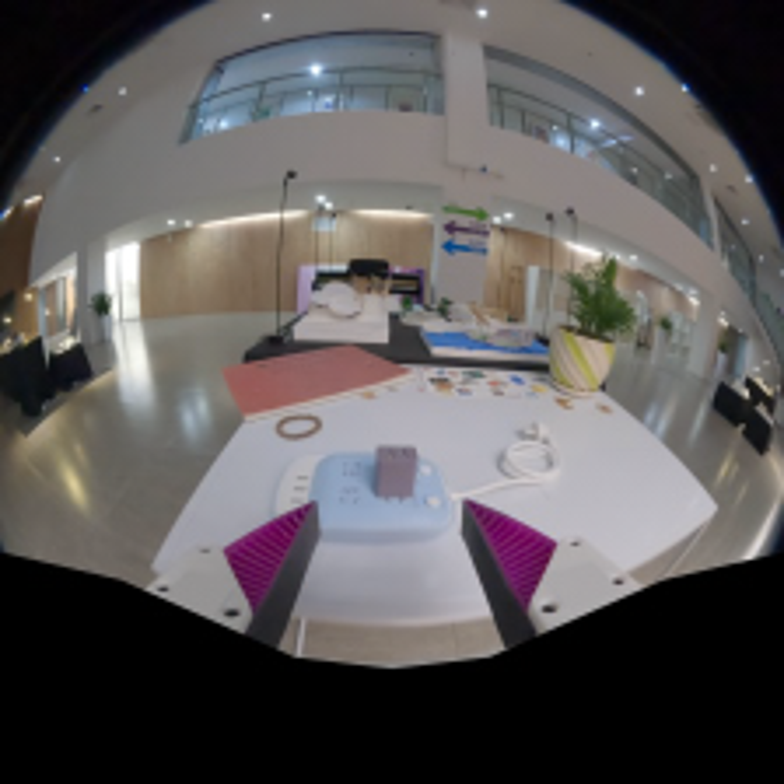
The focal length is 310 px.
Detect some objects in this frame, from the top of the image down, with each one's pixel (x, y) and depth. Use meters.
- directional sign: [453, 246]; 3.418 m
- black chair: [358, 267]; 3.831 m
- potted green plant: [579, 355]; 0.595 m
- striped plant pot: [579, 365]; 0.604 m
- white coiled cable: [533, 442]; 0.435 m
- purple power adapter: [393, 467]; 0.275 m
- blue power strip: [341, 484]; 0.301 m

